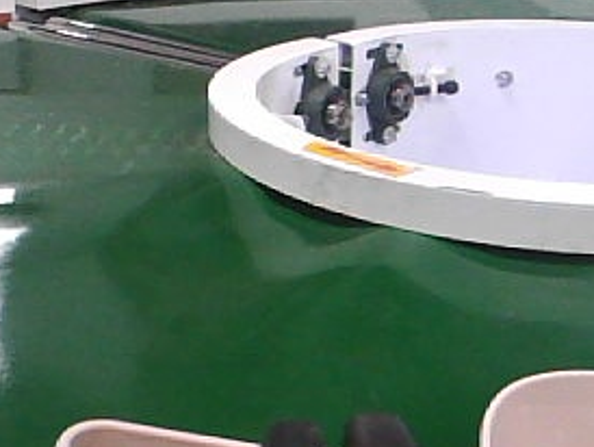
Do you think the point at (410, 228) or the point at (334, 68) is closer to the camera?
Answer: Pretty sure it's the point at (410, 228).
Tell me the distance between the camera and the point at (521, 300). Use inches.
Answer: 22.9 inches from the camera.
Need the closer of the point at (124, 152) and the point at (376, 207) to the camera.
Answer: It looks like the point at (376, 207) is nearer.
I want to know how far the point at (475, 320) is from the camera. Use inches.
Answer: About 22.1 inches.
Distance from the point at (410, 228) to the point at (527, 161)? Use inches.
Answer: Just about 21.5 inches.
